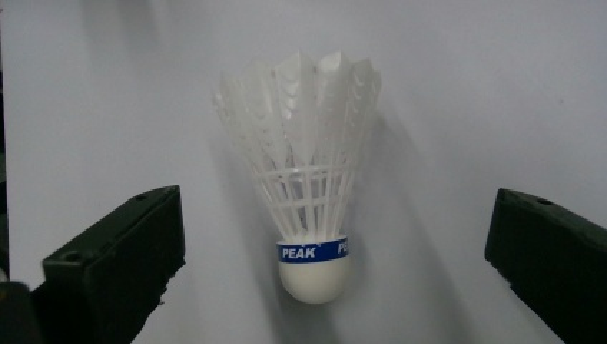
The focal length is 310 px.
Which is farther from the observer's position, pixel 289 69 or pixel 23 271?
pixel 23 271

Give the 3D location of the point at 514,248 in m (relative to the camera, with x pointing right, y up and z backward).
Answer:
(0.052, -0.019, -0.076)

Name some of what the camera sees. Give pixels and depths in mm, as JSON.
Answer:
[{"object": "white feather shuttlecock", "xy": [308, 178], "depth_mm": 96}]

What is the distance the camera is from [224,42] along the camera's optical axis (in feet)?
0.56

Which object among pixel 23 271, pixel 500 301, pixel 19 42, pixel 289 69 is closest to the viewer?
pixel 289 69

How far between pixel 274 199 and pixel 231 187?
4.6 centimetres

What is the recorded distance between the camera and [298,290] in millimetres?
101

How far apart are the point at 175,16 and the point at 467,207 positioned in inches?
7.24

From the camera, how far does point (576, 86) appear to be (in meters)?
0.14

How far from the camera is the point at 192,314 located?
0.405 feet

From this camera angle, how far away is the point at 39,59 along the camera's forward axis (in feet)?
0.59

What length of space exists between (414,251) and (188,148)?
0.11 meters

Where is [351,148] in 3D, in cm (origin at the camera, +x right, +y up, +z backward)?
(1.6, 0.8, -10.1)

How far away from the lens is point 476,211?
0.12 meters

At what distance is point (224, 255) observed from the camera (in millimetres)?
130

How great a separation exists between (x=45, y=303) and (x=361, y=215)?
0.10 m

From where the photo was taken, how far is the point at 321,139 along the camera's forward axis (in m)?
0.10

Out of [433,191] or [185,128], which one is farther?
[185,128]
